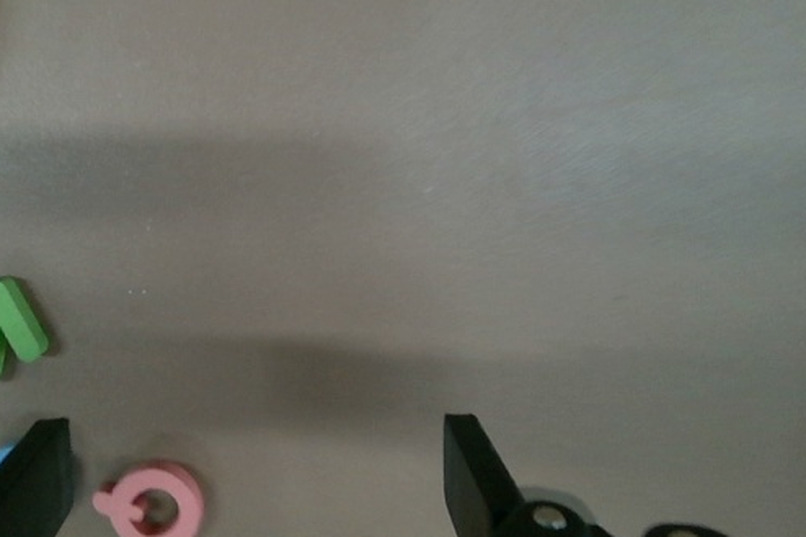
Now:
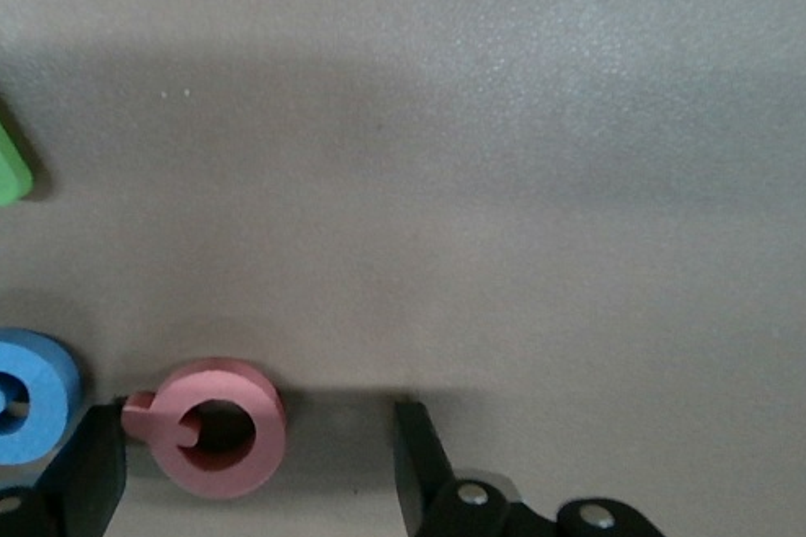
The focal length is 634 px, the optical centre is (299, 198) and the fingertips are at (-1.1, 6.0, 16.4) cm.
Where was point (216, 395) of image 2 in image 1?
[155, 486]
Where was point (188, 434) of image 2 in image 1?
[136, 512]
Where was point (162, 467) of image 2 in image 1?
[118, 532]
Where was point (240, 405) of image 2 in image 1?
[170, 493]
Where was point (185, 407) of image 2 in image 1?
[134, 492]
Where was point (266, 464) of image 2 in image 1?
[186, 535]
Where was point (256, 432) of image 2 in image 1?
[180, 513]
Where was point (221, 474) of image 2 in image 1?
out of view
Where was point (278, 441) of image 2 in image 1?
[195, 519]
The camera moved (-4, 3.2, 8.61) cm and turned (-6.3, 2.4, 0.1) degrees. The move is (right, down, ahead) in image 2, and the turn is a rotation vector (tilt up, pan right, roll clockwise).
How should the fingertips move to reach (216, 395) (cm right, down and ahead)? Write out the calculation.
Match in image 1: (155, 486)
Lens distortion: small
Corrected for the turn = (155, 486) rotated by (6.3, -2.4, -0.1) degrees = (134, 408)
Disparity in x = 134 − 216 = -82 px
Pixels from centre = 134 − 299 = -165 px
Depth = (focal length × move right − pixels from centre × move ahead) ÷ disparity = (634 × (-4) − (-165) × 8.61) ÷ (-82) = (-2536 − (-1420.65)) ÷ (-82) = -1115.35 ÷ (-82) = 13.6 cm
Right of the camera = (x − centre x) × depth ÷ focal length = (216 − 299) × 13.6 ÷ 634 = -1.8 cm
Down from the camera = (y − centre y) × depth ÷ focal length = (395 − 198) × 13.6 ÷ 634 = 4.2 cm
From the fingertips = (right, down, depth) − fingertips = (-1.8, 4.2, 13.6) − (-1.1, 6.0, 16.4) = (-0.7, -1.8, -2.8) cm
Between the fingers? no
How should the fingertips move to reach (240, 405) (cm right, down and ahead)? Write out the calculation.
Match in image 1: (170, 493)
Lens distortion: small
Corrected for the turn = (170, 493) rotated by (6.3, -2.4, -0.1) degrees = (149, 414)
Disparity in x = 149 − 240 = -91 px
Pixels from centre = 149 − 299 = -150 px
Depth = (focal length × move right − pixels from centre × move ahead) ÷ disparity = (634 × (-4) − (-150) × 8.61) ÷ (-91) = (-2536 − (-1291.5)) ÷ (-91) = -1244.5 ÷ (-91) = 13.7 cm
Right of the camera = (x − centre x) × depth ÷ focal length = (240 − 299) × 13.7 ÷ 634 = -1.3 cm
Down from the camera = (y − centre y) × depth ÷ focal length = (405 − 198) × 13.7 ÷ 634 = 4.5 cm
From the fingertips = (right, down, depth) − fingertips = (-1.3, 4.5, 13.7) − (-1.1, 6.0, 16.4) = (-0.2, -1.5, -2.7) cm
Between the fingers? maybe
